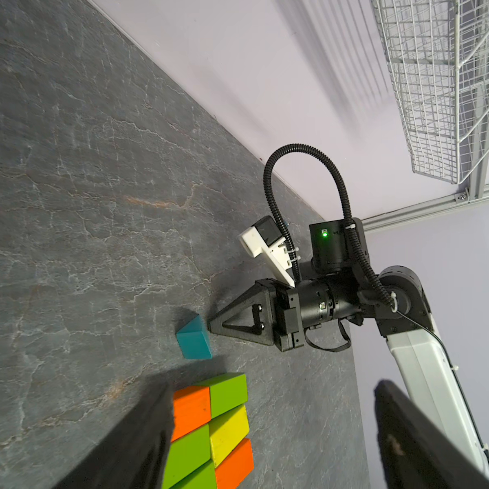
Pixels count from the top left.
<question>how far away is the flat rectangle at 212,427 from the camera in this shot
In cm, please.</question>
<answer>27 cm</answer>
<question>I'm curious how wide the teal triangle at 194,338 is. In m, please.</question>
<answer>0.03 m</answer>
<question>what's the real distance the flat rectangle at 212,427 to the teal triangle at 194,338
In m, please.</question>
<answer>0.08 m</answer>
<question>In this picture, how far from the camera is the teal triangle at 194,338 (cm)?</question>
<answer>29 cm</answer>
